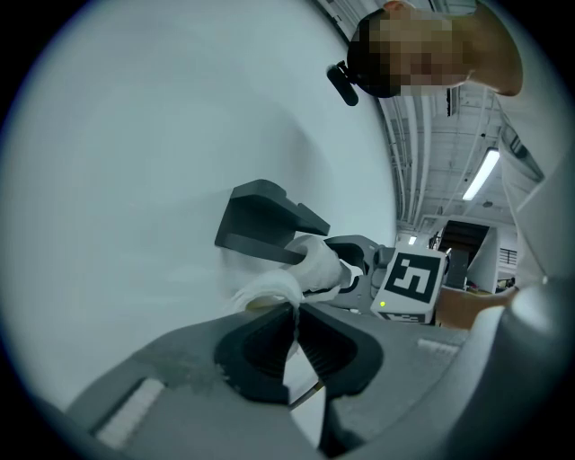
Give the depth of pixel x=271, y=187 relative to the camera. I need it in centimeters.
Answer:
15.6 cm
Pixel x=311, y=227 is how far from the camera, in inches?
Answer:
9.4 in
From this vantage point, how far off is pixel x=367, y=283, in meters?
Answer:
0.171 m
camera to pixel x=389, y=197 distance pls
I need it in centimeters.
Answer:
143.8 cm
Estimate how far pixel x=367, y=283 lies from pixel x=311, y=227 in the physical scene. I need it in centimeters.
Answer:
12.9 cm
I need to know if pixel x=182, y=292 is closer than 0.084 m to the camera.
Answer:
No
